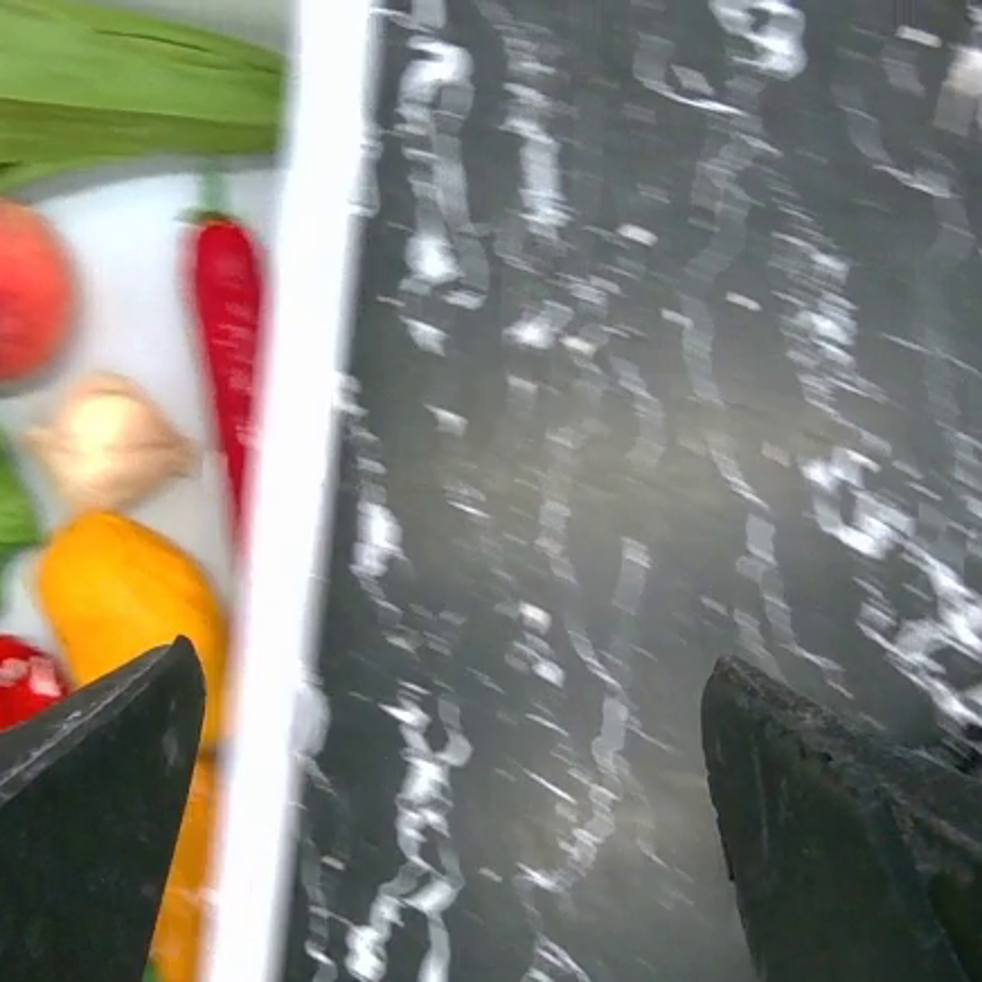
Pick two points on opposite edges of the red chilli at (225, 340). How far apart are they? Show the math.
True size ≈ 9.8 cm
Edges: (225, 217), (225, 489)
Apparent size = 489 - 217 = 272 px
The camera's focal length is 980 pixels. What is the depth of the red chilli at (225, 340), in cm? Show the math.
Depth = focal length * true size / apparent size = 980 * 9.8 / 272 = 35.3 cm
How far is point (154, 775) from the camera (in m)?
0.126
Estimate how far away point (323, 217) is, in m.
0.231
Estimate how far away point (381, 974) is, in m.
0.378
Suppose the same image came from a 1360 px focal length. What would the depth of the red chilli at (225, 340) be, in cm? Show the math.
Depth = focal length * true size / apparent size = 1360 * 9.8 / 272 = 49.0 cm
